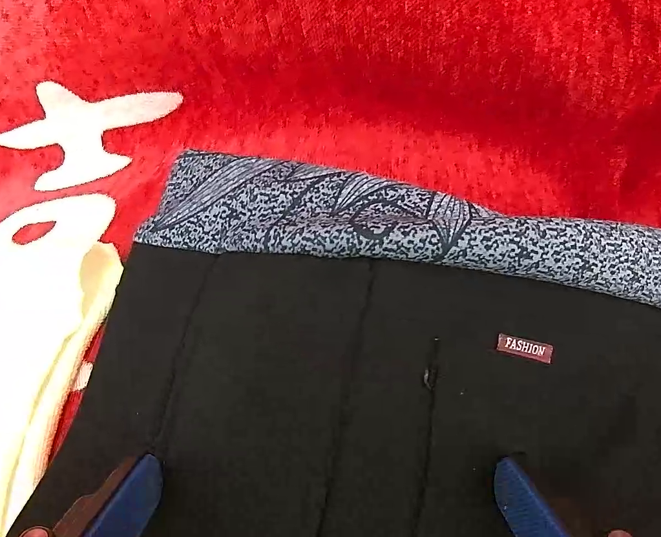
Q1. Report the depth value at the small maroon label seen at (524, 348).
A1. 12.2 cm

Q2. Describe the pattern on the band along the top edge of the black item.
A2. It has a dark speckled pattern on blue-grey with lined, leaf-like shapes.

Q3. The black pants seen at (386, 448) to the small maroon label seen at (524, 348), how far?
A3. 5.7 cm

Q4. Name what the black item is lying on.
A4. A red plush fabric

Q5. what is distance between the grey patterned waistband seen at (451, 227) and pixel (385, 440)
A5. 7.9 cm

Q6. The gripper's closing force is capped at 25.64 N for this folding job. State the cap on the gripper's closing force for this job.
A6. The closing force is capped at 25.64 N.

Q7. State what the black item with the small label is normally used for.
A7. Wearing as clothing

